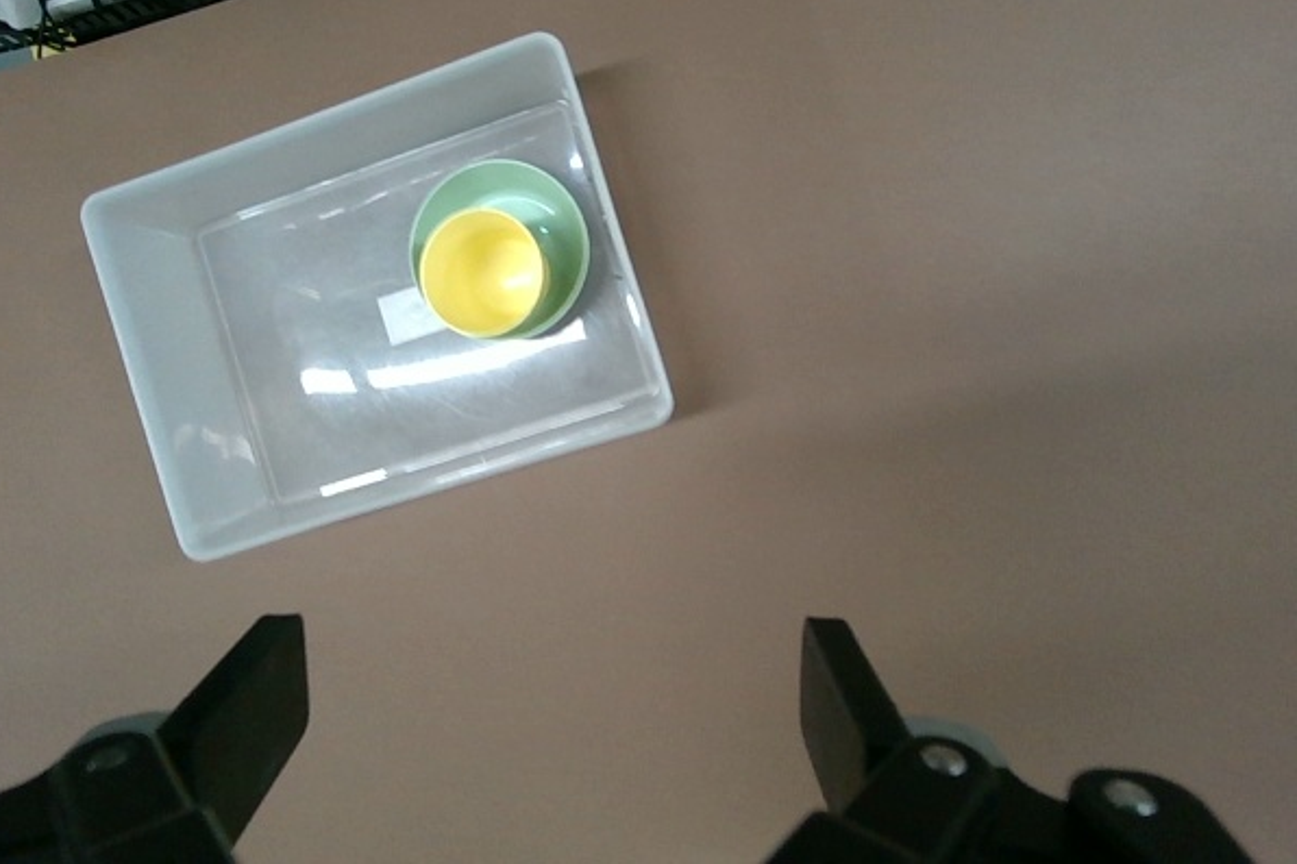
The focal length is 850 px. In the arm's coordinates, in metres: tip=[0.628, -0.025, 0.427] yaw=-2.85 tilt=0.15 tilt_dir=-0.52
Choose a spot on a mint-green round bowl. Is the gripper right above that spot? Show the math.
Mint-green round bowl: pixel (510, 188)
Going straight down, the gripper lands at: (658, 452)
Offset right in the image ≈ -0.092 m
Offset up in the image ≈ 0.179 m
Image right, in the arm's axes = (cos(yaw), sin(yaw)) = (cos(-2.85), sin(-2.85)) = (-0.958, -0.287)
Image up, in the arm's axes = (-sin(yaw), cos(yaw)) = (0.287, -0.958)
Move = offset right × image right + offset up × image up = -0.092 × (-0.958, -0.287) + 0.179 × (0.287, -0.958) = (0.140, -0.145) m
New position = tip + move = (0.628, -0.025) + (0.140, -0.145) = (0.768, -0.170) m
Length of the move = √(0.140² + (-0.145)²) = 0.202 m
Lined up (within 0.02 m)? 0.202 ≥ 0.02, so no
